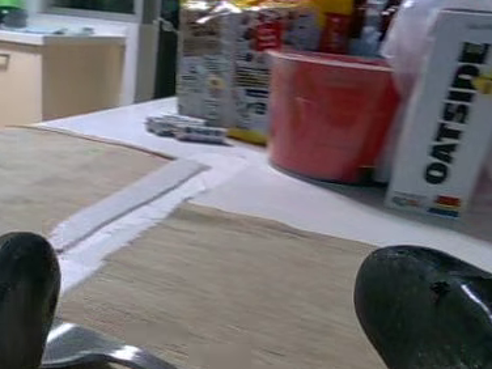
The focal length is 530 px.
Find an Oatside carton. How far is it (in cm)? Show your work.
Location: (462, 85)
Edge pixels: (422, 211), (487, 12)
Size in the image = √((487 − 422)² + (211 − 12)²) = 209 px
Real size ≈ 11.6 cm
Distance from the camera = focal length × real size ÷ size in the image = 530 × 11.6 ÷ 209 = 29.4 cm
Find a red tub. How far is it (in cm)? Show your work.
Location: (331, 101)
Edge pixels: (271, 115), (391, 120)
Size in the image = √((391 − 271)² + (120 − 115)²) = 120 px
Real size ≈ 8.8 cm
Distance from the camera = focal length × real size ÷ size in the image = 530 × 8.8 ÷ 120 = 38.9 cm
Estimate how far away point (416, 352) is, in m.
0.084
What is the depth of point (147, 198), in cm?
31.3
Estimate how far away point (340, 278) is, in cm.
23.1
